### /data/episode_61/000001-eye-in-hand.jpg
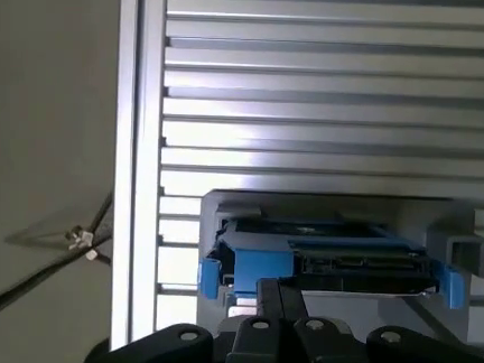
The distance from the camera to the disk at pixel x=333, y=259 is 21.1 cm.
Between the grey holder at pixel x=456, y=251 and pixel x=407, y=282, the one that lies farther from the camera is the grey holder at pixel x=456, y=251.
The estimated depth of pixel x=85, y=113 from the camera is 118.3 cm.
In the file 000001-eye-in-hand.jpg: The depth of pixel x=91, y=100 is 118.1 cm.
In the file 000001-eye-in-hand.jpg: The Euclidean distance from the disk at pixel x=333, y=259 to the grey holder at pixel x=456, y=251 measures 18.5 cm.
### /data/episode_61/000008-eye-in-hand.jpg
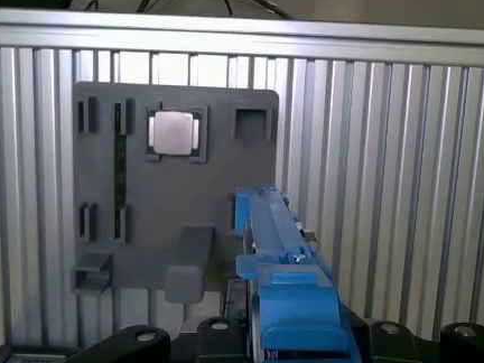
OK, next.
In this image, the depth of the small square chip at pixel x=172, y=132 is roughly 44.1 cm.
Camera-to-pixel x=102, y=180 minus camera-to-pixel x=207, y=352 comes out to 35.3 cm.
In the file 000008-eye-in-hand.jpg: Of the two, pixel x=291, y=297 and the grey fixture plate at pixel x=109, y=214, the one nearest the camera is pixel x=291, y=297.
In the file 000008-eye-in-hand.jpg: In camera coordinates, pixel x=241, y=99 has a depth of 44.7 cm.
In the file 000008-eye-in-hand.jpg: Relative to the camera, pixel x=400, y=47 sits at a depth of 45.5 cm.
